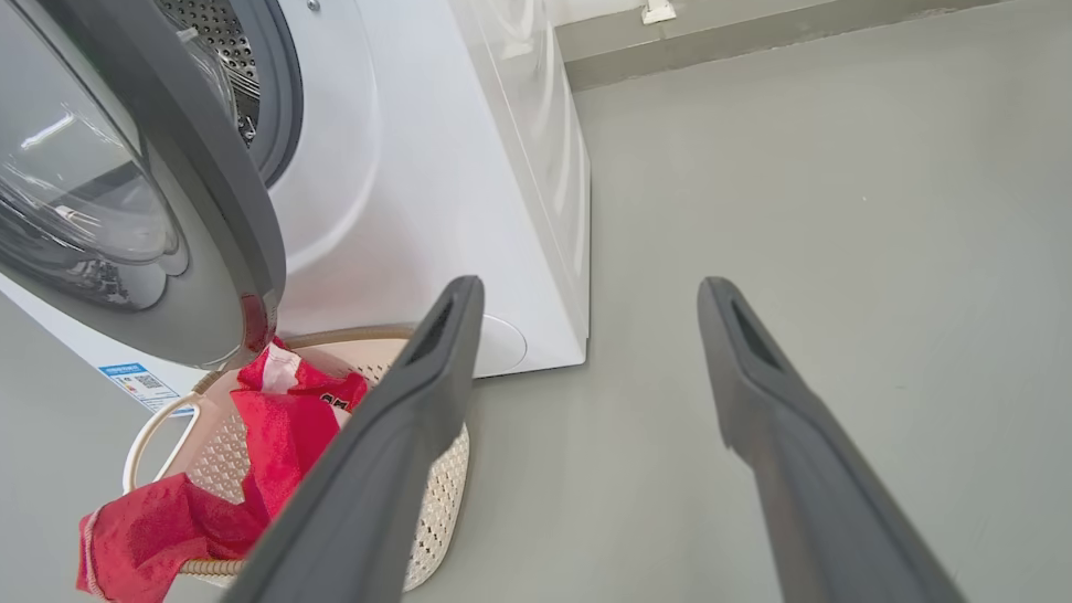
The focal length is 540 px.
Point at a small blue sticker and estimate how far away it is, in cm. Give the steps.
Location: (133, 379)
Opposite edges: (116, 365), (167, 404)
Apparent span = sqrt((167 - 116)^2 + (404 - 365)^2) = 64 px
Real span: about 8.0 cm
Distance = focal length * real span / apparent span = 540 * 8.0 / 64 = 67.5 cm
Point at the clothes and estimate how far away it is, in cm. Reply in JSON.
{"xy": [275, 450], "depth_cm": 51.9}
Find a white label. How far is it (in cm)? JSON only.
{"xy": [280, 369], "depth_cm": 58.9}
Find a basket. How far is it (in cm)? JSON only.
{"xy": [213, 461], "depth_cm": 57.2}
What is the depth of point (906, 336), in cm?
58.5
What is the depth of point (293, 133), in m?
0.467
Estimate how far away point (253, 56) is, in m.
0.424
